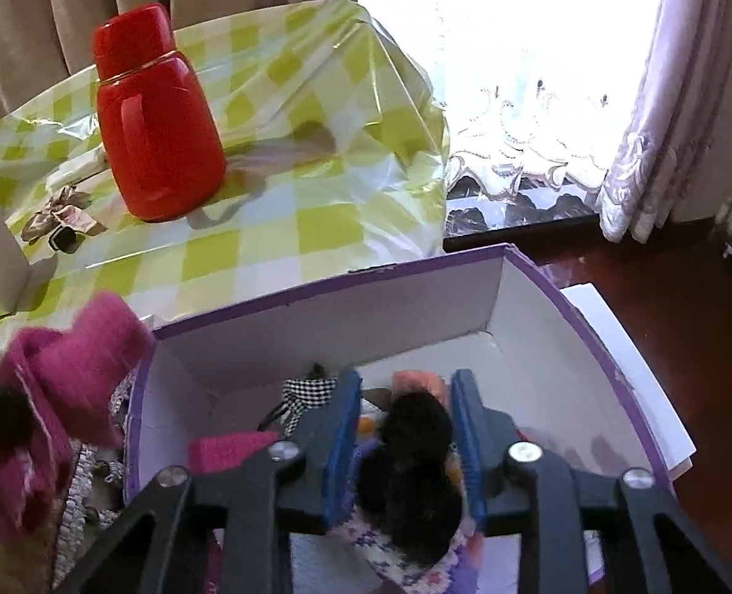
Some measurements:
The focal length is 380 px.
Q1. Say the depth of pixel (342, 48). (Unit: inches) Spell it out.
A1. Fifteen inches.

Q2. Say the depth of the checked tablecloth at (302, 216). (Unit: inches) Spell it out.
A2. Fourteen inches.

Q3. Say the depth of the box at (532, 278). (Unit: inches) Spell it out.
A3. Eleven inches.

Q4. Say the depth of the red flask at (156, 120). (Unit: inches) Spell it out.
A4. Twelve inches.

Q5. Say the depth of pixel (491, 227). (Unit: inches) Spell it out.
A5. Forty-four inches.

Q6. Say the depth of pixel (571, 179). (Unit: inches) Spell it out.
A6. Forty-three inches.

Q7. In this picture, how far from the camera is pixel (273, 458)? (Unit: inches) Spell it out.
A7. Three inches.

